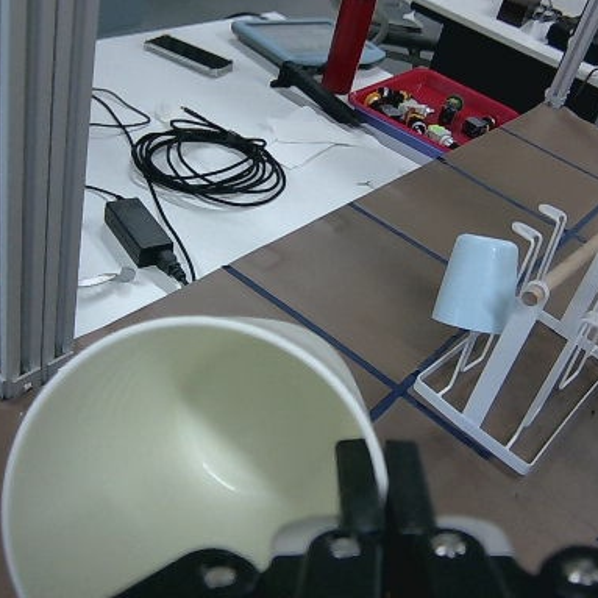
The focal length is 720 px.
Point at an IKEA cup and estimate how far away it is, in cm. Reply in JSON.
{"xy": [188, 433], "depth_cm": 21.1}
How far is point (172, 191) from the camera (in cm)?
102.7
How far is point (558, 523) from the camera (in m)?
0.622
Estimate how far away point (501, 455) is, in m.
0.664
